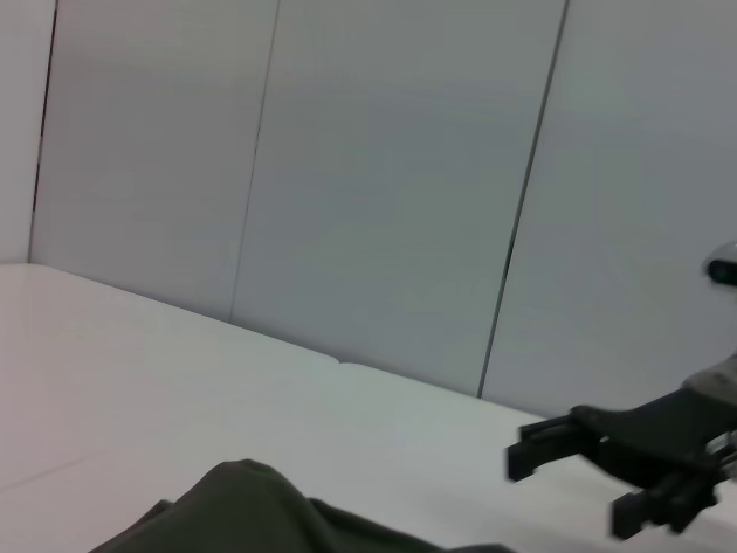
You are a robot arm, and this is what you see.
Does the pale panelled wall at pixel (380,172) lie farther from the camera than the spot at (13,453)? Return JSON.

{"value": true}

